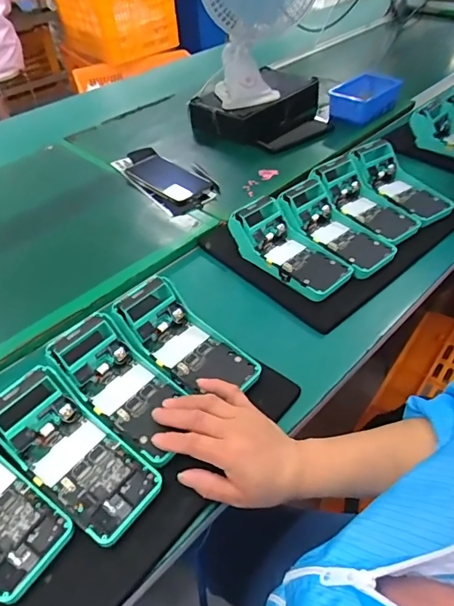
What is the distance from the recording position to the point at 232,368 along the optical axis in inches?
19.32

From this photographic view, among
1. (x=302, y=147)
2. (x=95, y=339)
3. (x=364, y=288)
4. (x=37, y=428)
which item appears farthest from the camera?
(x=302, y=147)

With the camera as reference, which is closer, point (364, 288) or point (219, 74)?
point (364, 288)

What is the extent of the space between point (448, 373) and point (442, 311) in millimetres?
156

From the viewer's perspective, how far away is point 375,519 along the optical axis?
0.958 ft

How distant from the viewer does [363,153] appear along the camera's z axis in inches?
27.33

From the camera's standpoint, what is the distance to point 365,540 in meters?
0.280

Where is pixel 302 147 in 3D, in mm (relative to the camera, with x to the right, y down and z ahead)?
(138, -284, 822)

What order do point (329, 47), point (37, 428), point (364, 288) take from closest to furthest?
point (37, 428) < point (364, 288) < point (329, 47)

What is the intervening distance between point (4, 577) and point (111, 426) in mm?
145

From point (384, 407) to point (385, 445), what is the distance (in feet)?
1.194

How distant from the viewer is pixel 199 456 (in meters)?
0.398

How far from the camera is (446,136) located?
79.5cm

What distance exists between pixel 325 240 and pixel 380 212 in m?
0.091

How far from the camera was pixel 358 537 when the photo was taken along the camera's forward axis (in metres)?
0.285

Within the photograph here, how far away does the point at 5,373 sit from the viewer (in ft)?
1.763

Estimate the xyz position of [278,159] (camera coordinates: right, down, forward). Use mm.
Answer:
(92, -259, 809)

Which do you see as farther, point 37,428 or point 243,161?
point 243,161

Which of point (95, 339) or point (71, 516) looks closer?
point (71, 516)

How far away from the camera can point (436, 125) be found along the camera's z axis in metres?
0.781

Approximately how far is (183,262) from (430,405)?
1.226 ft

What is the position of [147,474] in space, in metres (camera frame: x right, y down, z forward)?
(-0.072, 0.157, 0.410)

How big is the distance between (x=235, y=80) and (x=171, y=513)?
0.794m
